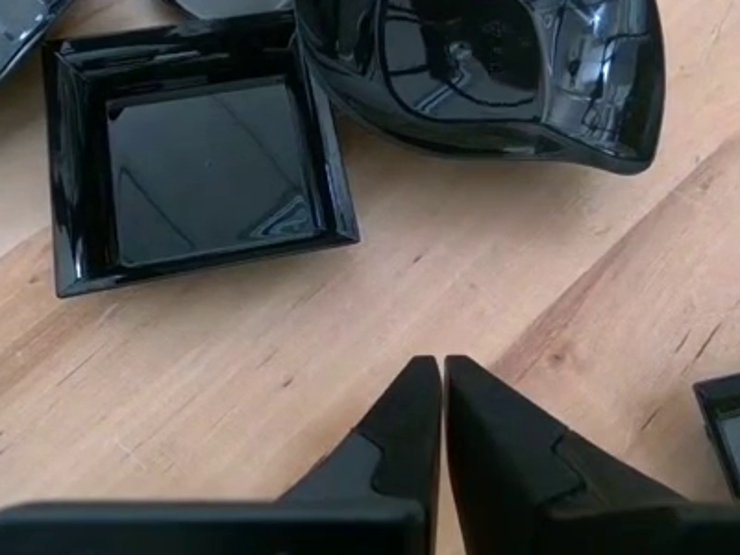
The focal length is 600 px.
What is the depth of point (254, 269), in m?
0.141
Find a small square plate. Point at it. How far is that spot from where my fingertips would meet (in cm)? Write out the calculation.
Where the fingertips would meet: pixel (445, 388), depth: about 11.0 cm
Small square plate: pixel (202, 182), depth: about 14.3 cm
Ahead = object depth - fingertip depth = 14.3 - 11.0 = 3.3 cm
Right of the fingertips: about -5.5 cm
Down from the fingertips: about -4.3 cm
Straight-line distance = sqrt(ahead^2 + right^2 + down^2) = sqrt(3.3^2 + (-5.5)^2 + (-4.3)^2) = 7.7 cm
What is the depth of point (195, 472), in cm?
12.7
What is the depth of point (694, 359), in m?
0.141
